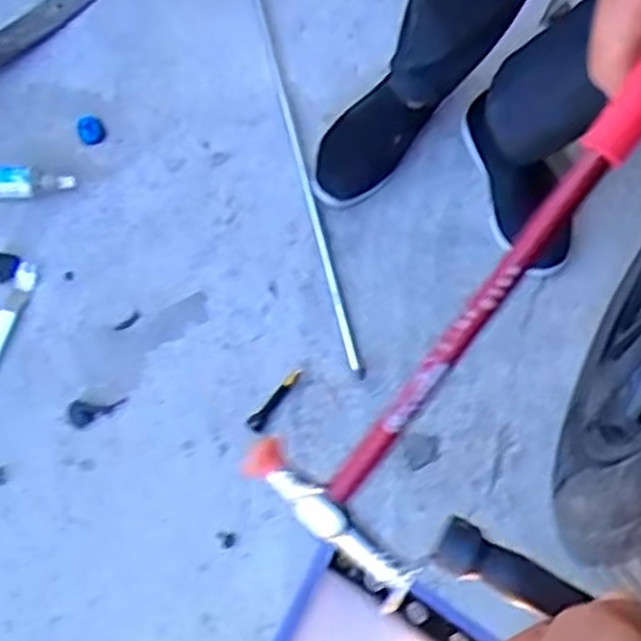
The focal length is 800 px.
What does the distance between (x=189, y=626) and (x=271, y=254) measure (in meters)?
0.444

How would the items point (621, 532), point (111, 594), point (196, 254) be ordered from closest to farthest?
point (621, 532) < point (111, 594) < point (196, 254)

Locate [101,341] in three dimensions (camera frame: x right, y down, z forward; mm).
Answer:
(-266, 25, 988)

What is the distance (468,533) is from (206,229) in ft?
2.554

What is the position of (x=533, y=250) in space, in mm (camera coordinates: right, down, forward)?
(84, -28, 309)

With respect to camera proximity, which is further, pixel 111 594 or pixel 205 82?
pixel 205 82

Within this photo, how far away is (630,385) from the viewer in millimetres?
738

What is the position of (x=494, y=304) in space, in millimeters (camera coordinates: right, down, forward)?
(69, -6, 312)

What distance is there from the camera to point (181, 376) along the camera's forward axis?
0.977m

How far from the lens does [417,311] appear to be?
3.298 feet

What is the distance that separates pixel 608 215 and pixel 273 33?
21.72 inches

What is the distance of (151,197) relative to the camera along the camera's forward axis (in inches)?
41.71

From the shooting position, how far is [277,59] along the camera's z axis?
1.139m

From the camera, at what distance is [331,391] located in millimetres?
964

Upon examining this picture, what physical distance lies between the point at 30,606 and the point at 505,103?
772 mm

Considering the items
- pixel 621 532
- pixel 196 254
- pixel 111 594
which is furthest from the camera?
pixel 196 254

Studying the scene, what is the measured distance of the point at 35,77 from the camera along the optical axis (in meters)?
1.106

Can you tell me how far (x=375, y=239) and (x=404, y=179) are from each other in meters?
0.096

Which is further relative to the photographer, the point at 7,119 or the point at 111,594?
the point at 7,119

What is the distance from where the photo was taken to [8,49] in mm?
1120

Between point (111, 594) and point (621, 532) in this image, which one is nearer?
point (621, 532)

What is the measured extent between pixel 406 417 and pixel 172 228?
780 millimetres

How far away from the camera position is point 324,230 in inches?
40.59
